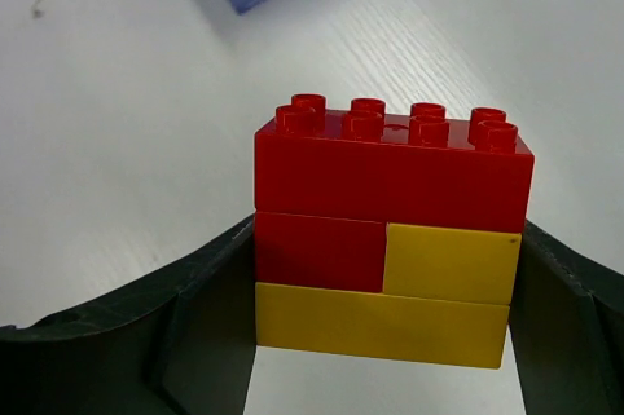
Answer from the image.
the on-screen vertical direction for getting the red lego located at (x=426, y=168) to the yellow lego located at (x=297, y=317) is down
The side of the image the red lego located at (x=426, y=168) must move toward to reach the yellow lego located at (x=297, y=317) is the left.
